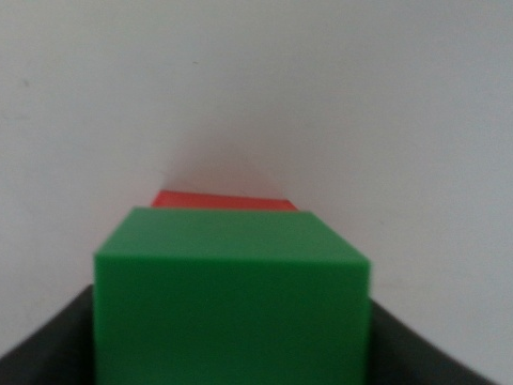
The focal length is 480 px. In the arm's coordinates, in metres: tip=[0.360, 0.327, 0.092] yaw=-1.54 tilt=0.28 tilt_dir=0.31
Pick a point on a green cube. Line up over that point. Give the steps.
Green cube: pixel (231, 311)
Going straight down, the gripper lands at: (219, 321)
Offset right in the image ≈ 0.002 m
Offset up in the image ≈ 0.012 m
Image right, in the arm's axes = (cos(yaw), sin(yaw)) = (cos(-1.54), sin(-1.54)) = (0.031, -1.000)
Image up, in the arm's axes = (-sin(yaw), cos(yaw)) = (1.000, 0.031)
Move = offset right × image right + offset up × image up = 0.002 × (0.031, -1.000) + 0.012 × (1.000, 0.031) = (0.012, -0.002) m
New position = tip + move = (0.360, 0.327) + (0.012, -0.002) = (0.372, 0.325) m
Distance to move = √(0.012² + (-0.002)²) = 0.012 m
Lined up before the move (within 0.02 m)? 0.012 < 0.02, so yes
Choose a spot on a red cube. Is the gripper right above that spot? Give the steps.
Red cube: pixel (222, 201)
Going straight down, the gripper lands at: (219, 321)
Offset right in the image ≈ 0.000 m
Offset up in the image ≈ 0.023 m
Image right, in the arm's axes = (cos(yaw), sin(yaw)) = (cos(-1.54), sin(-1.54)) = (0.031, -1.000)
Image up, in the arm's axes = (-sin(yaw), cos(yaw)) = (1.000, 0.031)
Move = offset right × image right + offset up × image up = 0.000 × (0.031, -1.000) + 0.023 × (1.000, 0.031) = (0.023, 0.001) m
New position = tip + move = (0.360, 0.327) + (0.023, 0.001) = (0.383, 0.328) m
Distance to move = √(0.023² + 0.001²) = 0.023 m
Lined up (within 0.02 m)? 0.023 ≥ 0.02, so no
